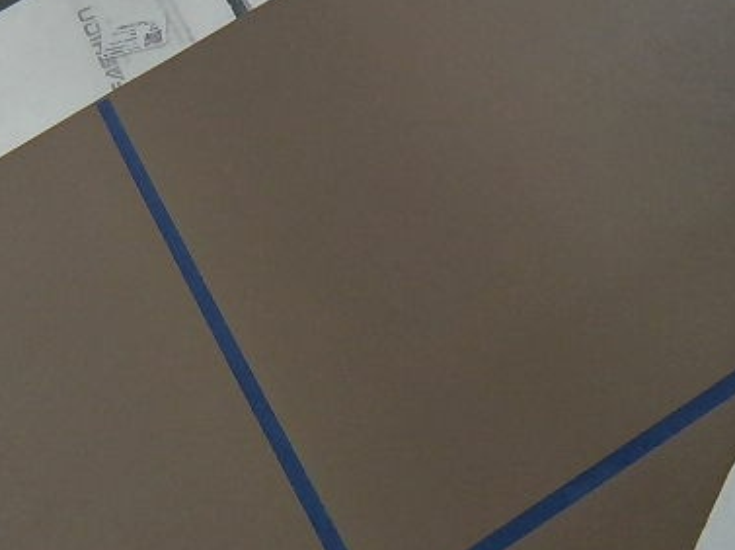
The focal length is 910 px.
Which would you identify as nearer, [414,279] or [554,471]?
[554,471]

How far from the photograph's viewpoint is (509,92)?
57.2cm

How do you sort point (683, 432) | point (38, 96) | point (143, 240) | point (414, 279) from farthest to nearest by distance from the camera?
point (38, 96), point (143, 240), point (414, 279), point (683, 432)

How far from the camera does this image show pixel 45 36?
32.94 inches

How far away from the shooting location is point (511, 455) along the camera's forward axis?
0.478 metres

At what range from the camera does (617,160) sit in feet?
1.756

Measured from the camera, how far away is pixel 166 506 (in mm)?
508

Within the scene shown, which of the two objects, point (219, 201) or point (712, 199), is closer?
point (712, 199)

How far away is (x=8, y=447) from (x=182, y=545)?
128mm

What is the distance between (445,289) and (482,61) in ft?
0.536

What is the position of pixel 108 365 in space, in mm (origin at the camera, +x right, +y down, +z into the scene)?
(-155, 54, 552)

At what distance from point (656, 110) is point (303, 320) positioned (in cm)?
24.9

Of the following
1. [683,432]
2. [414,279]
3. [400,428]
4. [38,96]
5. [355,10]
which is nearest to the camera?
[683,432]

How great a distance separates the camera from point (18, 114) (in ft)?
2.635

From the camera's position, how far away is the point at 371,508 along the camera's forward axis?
1.587 feet

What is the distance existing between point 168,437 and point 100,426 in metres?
0.044

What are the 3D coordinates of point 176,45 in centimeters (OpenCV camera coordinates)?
(-16.8, -20.2, 79.7)

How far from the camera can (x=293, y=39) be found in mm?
627

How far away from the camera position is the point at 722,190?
20.19 inches

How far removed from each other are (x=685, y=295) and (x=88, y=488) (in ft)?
1.146

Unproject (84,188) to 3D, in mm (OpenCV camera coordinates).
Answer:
(-189, -58, 612)

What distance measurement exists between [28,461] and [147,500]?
0.081m

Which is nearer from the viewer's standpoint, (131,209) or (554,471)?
(554,471)
